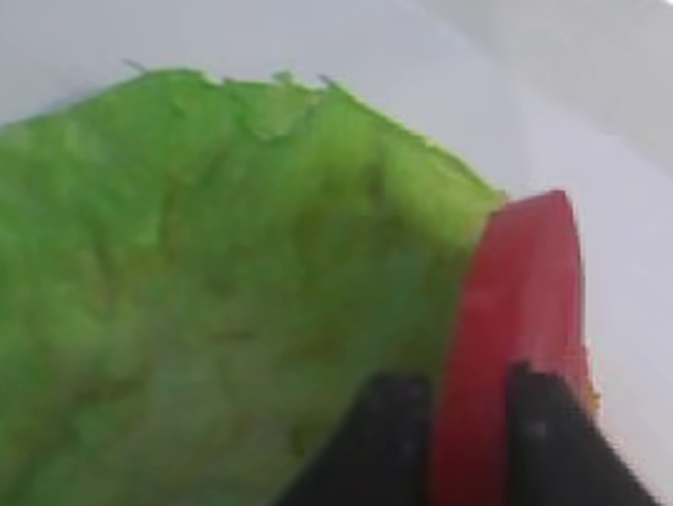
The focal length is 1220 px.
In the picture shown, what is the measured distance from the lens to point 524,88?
22.4cm

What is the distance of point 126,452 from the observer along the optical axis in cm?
19.1

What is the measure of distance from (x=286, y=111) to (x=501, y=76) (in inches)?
1.93

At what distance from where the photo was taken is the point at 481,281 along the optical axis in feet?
0.448

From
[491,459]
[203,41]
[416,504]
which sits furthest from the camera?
[203,41]

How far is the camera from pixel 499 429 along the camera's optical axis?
12.3cm

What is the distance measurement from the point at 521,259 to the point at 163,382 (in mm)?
74

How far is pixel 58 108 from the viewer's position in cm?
19.5

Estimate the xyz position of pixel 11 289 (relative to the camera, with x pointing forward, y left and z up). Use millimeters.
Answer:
(192, 49, -5)

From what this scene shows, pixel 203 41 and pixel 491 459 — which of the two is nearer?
pixel 491 459

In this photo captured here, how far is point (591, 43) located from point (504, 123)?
0.024 metres

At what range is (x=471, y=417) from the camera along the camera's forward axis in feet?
0.408

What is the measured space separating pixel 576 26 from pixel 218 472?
0.105 metres

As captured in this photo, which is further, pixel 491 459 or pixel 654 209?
pixel 654 209

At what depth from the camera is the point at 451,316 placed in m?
0.196

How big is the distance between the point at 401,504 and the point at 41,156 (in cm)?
11.8

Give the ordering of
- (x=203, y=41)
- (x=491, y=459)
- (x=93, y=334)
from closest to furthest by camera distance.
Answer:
(x=491, y=459) < (x=93, y=334) < (x=203, y=41)

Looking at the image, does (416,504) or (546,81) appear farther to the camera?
(546,81)

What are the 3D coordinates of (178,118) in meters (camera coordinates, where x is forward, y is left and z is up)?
(0.194, 0.024, 0.021)

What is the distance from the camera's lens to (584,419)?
105mm

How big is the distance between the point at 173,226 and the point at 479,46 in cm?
6.9

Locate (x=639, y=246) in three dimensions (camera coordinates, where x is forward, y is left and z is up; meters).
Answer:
(0.223, -0.056, 0.001)

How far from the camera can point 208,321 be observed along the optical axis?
0.635 ft
